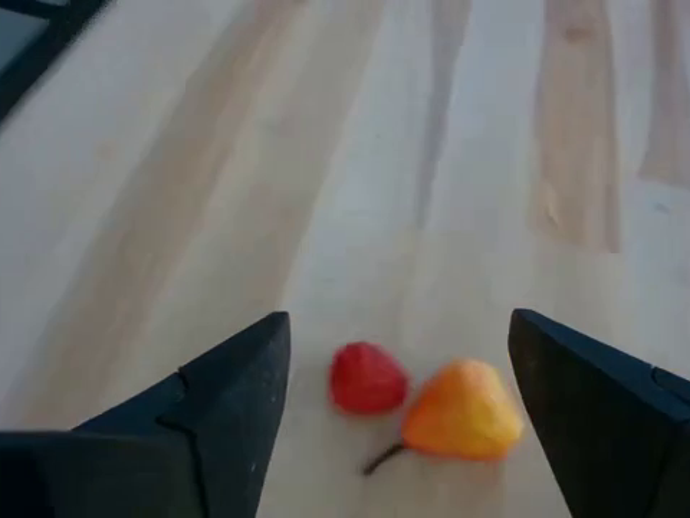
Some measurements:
Prompt: For pixel (x=117, y=118) and pixel (x=511, y=392), whose distance to the camera is larger?
Response: Pixel (x=117, y=118).

Prompt: Verify: the red berry at (x=368, y=377) has smaller depth from the camera than pixel (x=433, y=217).
Response: Yes

Prompt: camera to pixel (x=492, y=341) distance pls
[cm]
Response: Maybe 17.4 centimetres.

Prompt: How far from the camera would you say pixel (x=526, y=207) is? [cm]
Response: About 20.5 centimetres from the camera.

Prompt: Distance of pixel (x=585, y=243) from the lens? [cm]
Response: Roughly 19.8 centimetres from the viewpoint.

Prompt: Let me know the depth of pixel (x=127, y=249). [cm]
Response: Depth: 18.4 centimetres.

